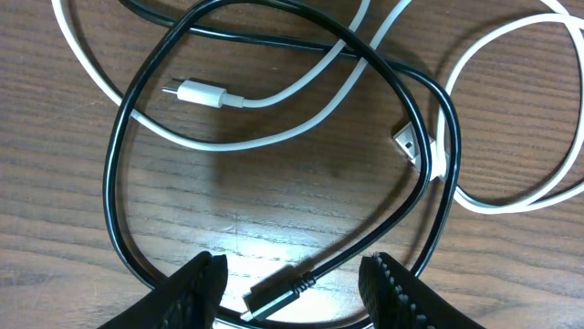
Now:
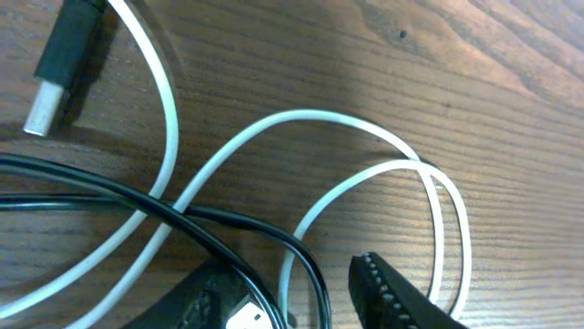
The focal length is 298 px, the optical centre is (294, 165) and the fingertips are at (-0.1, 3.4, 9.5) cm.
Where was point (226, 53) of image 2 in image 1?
out of view
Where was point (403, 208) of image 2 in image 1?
[552, 63]
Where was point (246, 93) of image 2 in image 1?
out of view
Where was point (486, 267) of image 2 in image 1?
out of view
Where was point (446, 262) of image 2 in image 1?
out of view
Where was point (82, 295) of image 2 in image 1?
[306, 108]
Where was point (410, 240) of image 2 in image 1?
[557, 94]
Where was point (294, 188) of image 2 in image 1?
[450, 38]
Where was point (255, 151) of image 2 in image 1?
[423, 6]
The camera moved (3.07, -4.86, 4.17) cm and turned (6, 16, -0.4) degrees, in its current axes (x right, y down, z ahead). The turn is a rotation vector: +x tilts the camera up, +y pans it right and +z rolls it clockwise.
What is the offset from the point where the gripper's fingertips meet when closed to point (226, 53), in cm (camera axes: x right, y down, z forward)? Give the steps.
Match in image 1: out of view, so can't triangulate
Estimated depth: about 9.6 cm
Right of the camera = (x - centre x) * depth / focal length = (226 - 294) * 9.6 / 298 = -2.2 cm
Down from the camera = (y - centre y) * depth / focal length = (53 - 165) * 9.6 / 298 = -3.6 cm
From the fingertips = (right, down, depth) - fingertips = (-2.2, -3.6, 9.6) - (-0.1, 3.4, 9.5) = (-2.1, -7.0, 0.1) cm
Would the fingertips close on that exact spot? no
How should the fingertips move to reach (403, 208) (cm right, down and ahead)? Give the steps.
Match in image 1: (552, 63)
Lens distortion: small
With the camera's turn undone = (552, 63) rotated by (-6, -16, 0.4) degrees = (428, 112)
Parallax in y = 112 - 208 = -96 px
Pixels from centre = 112 - 165 = -53 px
Depth = (focal length * move down - pixels from centre * move ahead) / parallax = (298 * (-4.86) - (-53) * 4.17) / (-96) = (-1448.28 - (-221.01)) / (-96) = -1227.27 / (-96) = 12.8 cm
Right of the camera = (x - centre x) * depth / focal length = (403 - 294) * 12.8 / 298 = 4.7 cm
Down from the camera = (y - centre y) * depth / focal length = (208 - 165) * 12.8 / 298 = 1.8 cm
From the fingertips = (right, down, depth) - fingertips = (4.7, 1.8, 12.8) - (-0.1, 3.4, 9.5) = (4.8, -1.6, 3.3) cm
Would the fingertips close on that exact spot? no
